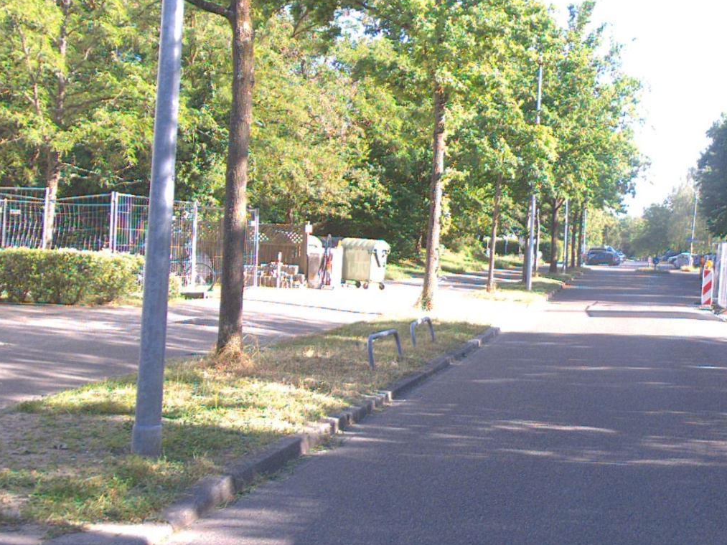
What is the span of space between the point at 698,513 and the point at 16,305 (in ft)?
50.8

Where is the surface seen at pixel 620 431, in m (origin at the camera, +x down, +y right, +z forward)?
(1.34, 2.26, 10.07)

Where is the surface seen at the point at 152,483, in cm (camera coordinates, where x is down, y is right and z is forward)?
(121, -126, 720)

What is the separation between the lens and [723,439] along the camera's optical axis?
9488mm

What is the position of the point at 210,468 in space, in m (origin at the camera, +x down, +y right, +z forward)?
(1.20, -0.97, 7.59)

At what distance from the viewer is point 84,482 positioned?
7025 mm

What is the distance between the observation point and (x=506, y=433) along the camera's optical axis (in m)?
9.99

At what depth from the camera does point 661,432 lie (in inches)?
393

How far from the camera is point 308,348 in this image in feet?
51.5

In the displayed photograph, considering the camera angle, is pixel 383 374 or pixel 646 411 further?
pixel 383 374

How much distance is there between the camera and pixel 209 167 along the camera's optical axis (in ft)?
117

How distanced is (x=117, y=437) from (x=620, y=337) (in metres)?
14.1

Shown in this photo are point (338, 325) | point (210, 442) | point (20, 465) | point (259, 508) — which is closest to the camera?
point (259, 508)

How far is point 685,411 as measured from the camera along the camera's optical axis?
1130cm

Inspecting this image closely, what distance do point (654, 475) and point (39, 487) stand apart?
401cm

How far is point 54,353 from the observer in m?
13.8

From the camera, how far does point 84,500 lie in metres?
6.79

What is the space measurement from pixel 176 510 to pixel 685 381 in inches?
343

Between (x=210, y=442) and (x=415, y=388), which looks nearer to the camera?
(x=210, y=442)

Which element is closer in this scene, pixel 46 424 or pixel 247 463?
pixel 247 463

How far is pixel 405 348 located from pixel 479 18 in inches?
298

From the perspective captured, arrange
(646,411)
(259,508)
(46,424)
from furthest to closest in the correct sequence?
(646,411) → (46,424) → (259,508)

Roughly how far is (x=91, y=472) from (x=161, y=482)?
479 mm
